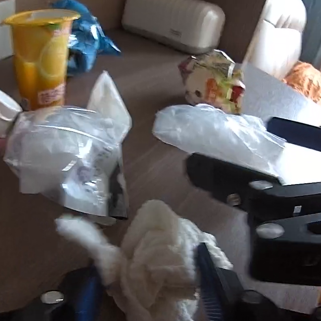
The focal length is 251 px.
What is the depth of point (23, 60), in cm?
14.4
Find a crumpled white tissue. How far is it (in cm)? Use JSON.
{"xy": [161, 281], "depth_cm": 9.6}
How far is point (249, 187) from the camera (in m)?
0.095
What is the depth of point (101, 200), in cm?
12.4
